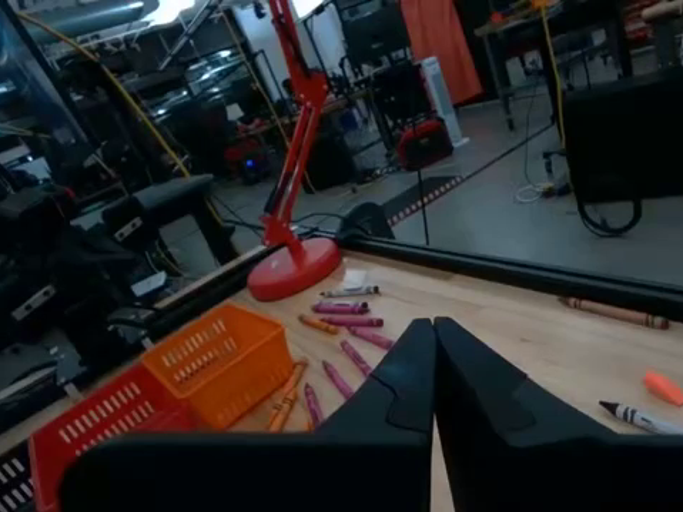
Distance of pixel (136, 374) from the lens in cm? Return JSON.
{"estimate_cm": 50.1}

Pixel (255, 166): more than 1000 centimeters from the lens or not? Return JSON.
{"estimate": false}

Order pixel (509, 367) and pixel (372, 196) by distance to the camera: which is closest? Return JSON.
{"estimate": "pixel (509, 367)"}

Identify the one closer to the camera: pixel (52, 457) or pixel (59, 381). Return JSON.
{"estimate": "pixel (52, 457)"}

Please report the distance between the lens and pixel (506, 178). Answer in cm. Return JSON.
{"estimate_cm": 321.9}

